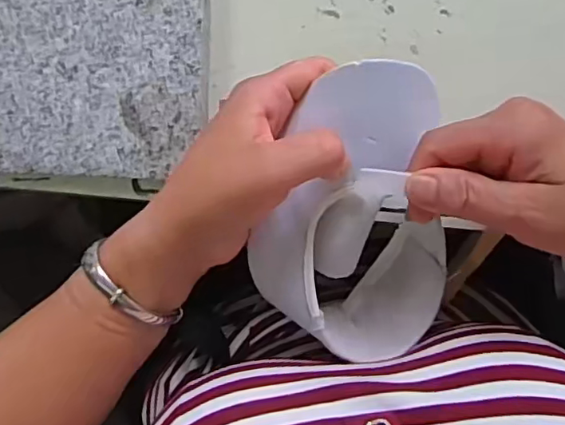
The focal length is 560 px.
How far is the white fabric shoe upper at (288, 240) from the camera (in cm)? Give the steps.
Opposite edges: (355, 62), (353, 362)
Real span: about 16.7 cm
Span in pixels = sqrt((355 - 353)^2 + (362 - 62)^2) = 300 px
Depth = focal length * real span / span in pixels = 560 * 16.7 / 300 = 31.2 cm
